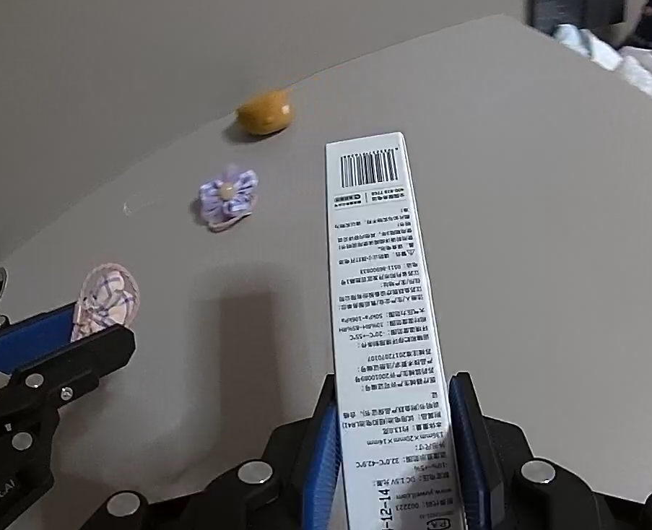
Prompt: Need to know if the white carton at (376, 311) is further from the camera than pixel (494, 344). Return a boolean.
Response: False

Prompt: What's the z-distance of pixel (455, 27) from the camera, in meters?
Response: It's about 0.380 meters away.

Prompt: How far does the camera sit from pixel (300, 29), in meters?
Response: 0.340 meters or so.

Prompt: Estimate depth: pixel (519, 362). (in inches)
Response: 7.2 inches from the camera.

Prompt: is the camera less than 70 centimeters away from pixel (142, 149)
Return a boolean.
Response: True

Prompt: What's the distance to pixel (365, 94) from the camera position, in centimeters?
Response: Looks like 33.6 centimeters.

